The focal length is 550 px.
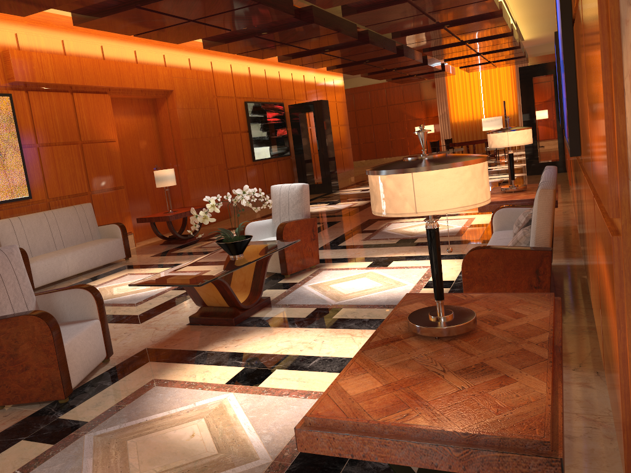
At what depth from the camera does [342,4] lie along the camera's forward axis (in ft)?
25.4

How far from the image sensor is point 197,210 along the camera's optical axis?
9.40 m

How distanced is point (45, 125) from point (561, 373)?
8.03 metres

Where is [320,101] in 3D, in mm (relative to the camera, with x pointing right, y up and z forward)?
(123, 3011, 14495)

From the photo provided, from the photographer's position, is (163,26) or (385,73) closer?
(163,26)

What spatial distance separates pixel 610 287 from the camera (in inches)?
64.7

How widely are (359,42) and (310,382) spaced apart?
947 centimetres

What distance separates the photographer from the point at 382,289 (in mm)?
4975

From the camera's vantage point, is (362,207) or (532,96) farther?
(532,96)

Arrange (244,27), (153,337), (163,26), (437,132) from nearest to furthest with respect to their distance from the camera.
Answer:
(153,337) < (163,26) < (244,27) < (437,132)

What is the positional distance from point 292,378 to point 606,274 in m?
2.06

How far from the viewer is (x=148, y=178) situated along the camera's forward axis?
1044cm

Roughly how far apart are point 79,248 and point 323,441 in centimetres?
677

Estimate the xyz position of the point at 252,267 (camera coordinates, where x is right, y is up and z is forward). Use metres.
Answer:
(-0.58, -0.49, 5.02)

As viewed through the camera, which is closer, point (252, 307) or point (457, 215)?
point (252, 307)

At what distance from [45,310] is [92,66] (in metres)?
5.86

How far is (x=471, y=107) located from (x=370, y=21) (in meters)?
16.0

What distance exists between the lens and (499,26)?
11286mm

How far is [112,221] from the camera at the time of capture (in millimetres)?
9042

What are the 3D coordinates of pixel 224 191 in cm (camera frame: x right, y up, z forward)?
(-197, 50, 1185)

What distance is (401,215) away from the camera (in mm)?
1938

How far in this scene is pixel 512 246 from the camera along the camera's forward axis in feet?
11.6

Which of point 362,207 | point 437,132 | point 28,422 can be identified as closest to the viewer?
point 28,422
